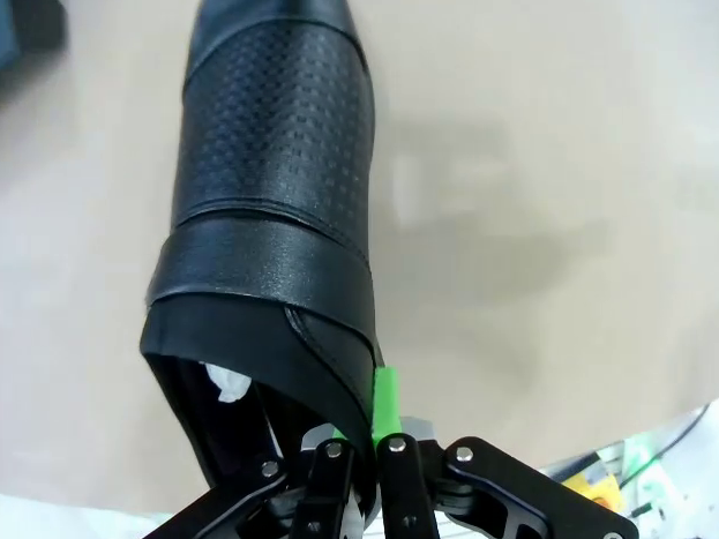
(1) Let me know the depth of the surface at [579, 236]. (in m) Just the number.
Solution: 0.249
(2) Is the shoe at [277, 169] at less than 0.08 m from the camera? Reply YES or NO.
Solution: NO
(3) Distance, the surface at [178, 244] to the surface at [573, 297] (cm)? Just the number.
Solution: 24.7
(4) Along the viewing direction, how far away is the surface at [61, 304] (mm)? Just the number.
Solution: 278
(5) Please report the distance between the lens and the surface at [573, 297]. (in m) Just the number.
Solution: 0.259
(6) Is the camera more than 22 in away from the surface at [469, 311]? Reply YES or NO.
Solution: NO
